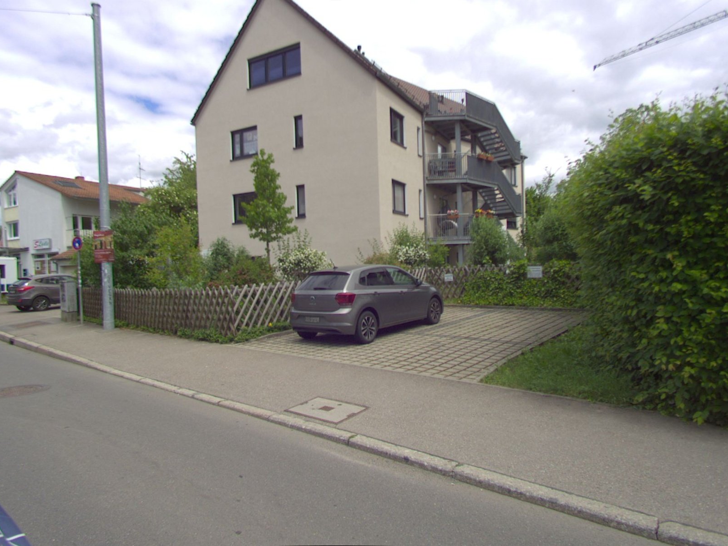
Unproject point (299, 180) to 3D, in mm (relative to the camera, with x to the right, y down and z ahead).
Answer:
(-2652, -3657, 18367)

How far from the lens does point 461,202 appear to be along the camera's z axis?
1016 inches

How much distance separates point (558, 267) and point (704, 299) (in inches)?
323

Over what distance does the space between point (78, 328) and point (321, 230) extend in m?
8.97

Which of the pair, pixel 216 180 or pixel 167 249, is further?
pixel 216 180

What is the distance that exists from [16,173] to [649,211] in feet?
152

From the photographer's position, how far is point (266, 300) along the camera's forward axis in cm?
970

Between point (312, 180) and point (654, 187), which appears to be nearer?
point (654, 187)

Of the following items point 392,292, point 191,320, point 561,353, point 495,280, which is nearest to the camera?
point 561,353

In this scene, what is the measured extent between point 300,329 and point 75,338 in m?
6.60

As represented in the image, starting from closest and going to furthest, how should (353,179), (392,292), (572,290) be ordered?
(392,292)
(572,290)
(353,179)

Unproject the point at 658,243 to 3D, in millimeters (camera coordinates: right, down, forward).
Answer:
(2660, -259, 4276)

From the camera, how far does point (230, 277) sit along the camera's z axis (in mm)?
10389

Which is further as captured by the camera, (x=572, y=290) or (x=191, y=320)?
(x=572, y=290)

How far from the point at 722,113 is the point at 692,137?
0.27 m

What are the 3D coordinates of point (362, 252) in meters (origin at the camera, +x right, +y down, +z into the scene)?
(-0.06, -0.77, 17.19)

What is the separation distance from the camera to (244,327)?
30.4 feet

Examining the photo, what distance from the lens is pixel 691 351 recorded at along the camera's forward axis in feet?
13.5

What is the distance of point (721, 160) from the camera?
12.5ft

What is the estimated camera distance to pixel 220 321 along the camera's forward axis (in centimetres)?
928

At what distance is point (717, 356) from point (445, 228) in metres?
18.3

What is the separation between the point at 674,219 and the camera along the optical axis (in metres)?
4.18

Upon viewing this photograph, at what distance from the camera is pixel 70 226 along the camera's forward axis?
34371 millimetres
